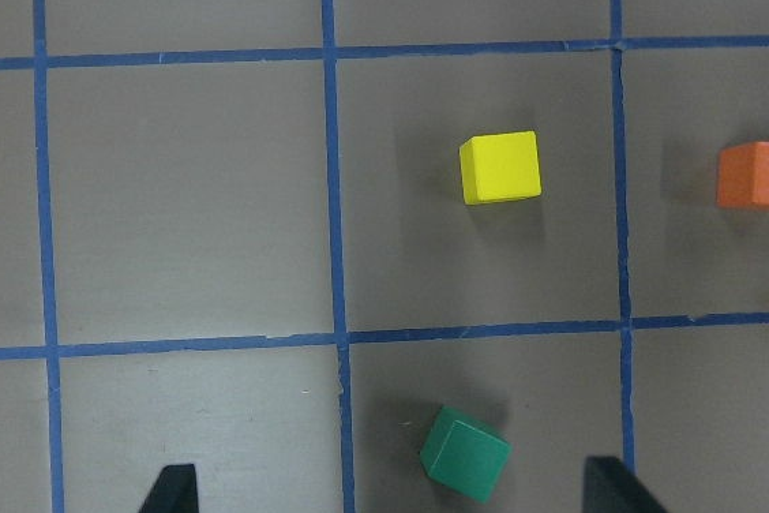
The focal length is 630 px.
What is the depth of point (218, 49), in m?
0.526
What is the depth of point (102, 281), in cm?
52.2
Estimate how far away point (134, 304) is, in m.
0.523
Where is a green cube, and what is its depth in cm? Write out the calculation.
Location: (464, 453)
Edge pixels: (429, 437), (501, 473)
Apparent size = √((501 - 429)² + (473 - 437)²) = 80 px
Physical size ≈ 6.1 cm
Depth = focal length × physical size / apparent size = 630 × 6.1 / 80 = 48.0 cm
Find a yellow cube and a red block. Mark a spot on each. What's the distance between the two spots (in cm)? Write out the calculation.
Yellow cube: pixel (498, 163), depth ≈ 48.3 cm
Red block: pixel (743, 164), depth ≈ 50.8 cm
Offset in the image plane ≈ 20.5 cm
Depth offset = 50.8 - 48.3 = 2.5 cm
Straight-line distance = √(offset in the image plane² + depth offset²) = √(20.5² + 2.5²) = 20.7 cm
